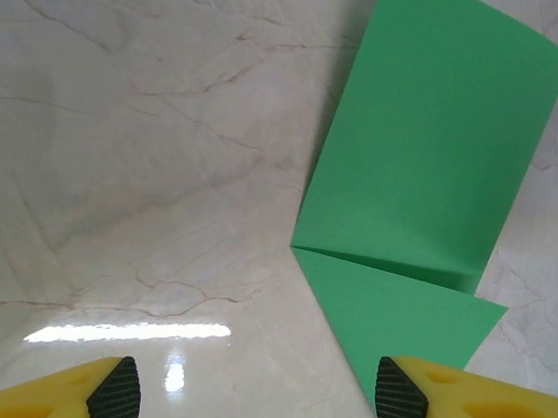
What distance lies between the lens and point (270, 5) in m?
0.127

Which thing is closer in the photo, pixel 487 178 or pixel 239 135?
pixel 239 135

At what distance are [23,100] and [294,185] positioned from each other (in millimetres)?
83

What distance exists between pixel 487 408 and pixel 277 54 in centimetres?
10.7

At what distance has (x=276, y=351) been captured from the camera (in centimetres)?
15.4

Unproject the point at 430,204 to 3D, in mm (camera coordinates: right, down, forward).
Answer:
(58, -2, 167)

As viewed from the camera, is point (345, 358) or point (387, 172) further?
point (345, 358)

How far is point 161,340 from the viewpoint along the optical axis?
0.415 ft

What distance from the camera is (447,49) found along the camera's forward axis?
147 mm

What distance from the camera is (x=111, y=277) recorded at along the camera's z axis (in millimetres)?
114

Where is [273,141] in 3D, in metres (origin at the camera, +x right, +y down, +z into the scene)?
(-0.002, -0.022, 0.136)

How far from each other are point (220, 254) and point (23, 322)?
58 millimetres

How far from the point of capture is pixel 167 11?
110 millimetres

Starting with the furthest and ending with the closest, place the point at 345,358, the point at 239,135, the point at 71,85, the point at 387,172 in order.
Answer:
the point at 345,358 > the point at 387,172 > the point at 239,135 > the point at 71,85

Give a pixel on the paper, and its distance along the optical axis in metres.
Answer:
(431, 142), 0.158 metres

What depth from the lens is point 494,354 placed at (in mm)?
250

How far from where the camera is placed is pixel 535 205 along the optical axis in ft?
0.797

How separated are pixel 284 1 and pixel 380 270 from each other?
97 millimetres
